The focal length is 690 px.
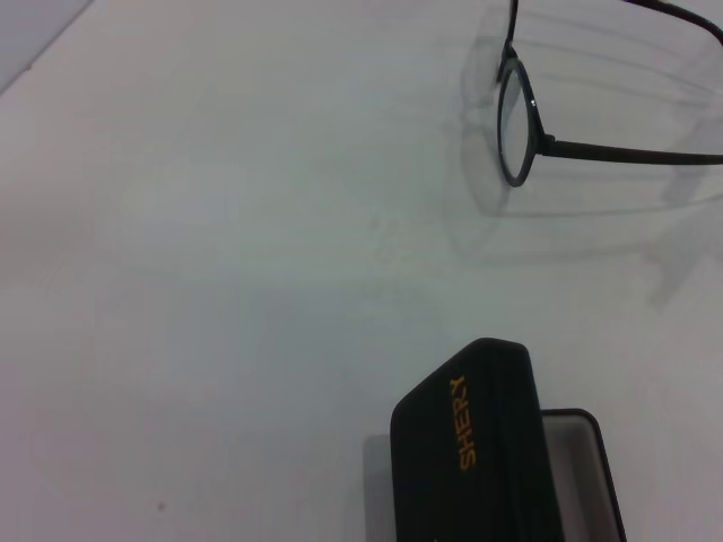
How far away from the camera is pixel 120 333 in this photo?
1.002 feet

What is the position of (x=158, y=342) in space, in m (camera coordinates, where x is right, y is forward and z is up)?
(-0.086, 0.303, -0.030)

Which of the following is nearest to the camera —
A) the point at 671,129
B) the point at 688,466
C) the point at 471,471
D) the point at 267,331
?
the point at 471,471

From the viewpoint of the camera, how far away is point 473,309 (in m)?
0.31

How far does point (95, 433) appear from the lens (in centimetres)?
27.9

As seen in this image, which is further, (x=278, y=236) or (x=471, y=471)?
(x=278, y=236)

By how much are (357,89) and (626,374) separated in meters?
0.21

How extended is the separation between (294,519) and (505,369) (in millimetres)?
108

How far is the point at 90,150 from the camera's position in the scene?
367 millimetres

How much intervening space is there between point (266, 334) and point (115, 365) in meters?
0.07

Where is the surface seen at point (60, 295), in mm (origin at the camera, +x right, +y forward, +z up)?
(-134, 316, -9)

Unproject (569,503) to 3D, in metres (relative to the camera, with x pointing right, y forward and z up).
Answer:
(0.079, 0.256, -0.084)

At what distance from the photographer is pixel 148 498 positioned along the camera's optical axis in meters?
0.26

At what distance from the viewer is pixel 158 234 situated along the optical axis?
1.104 ft

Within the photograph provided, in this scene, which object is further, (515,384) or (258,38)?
(258,38)

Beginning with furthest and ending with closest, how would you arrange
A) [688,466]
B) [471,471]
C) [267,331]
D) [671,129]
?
[671,129] > [267,331] > [688,466] > [471,471]

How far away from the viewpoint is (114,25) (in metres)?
0.42

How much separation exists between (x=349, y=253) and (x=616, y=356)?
128 millimetres

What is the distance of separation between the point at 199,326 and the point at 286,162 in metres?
0.11

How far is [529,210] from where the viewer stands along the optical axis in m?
0.34

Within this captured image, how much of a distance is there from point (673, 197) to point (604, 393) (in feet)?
0.40

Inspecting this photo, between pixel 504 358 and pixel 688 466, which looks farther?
pixel 688 466

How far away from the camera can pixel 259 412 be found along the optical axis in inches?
11.18
